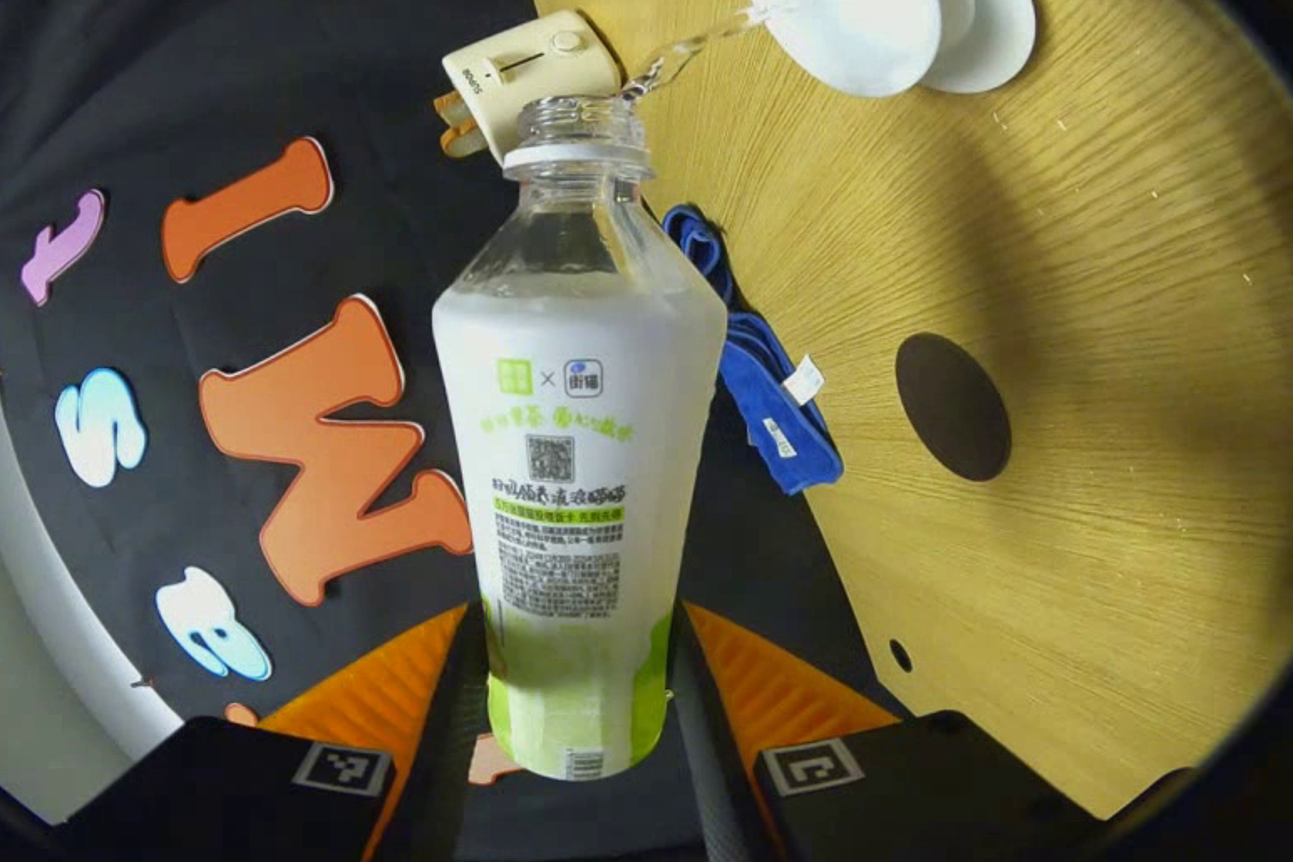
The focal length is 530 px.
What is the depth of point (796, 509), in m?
0.606
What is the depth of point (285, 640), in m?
0.656
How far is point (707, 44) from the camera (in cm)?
29.7
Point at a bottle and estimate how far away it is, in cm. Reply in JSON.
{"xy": [582, 315], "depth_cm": 8.8}
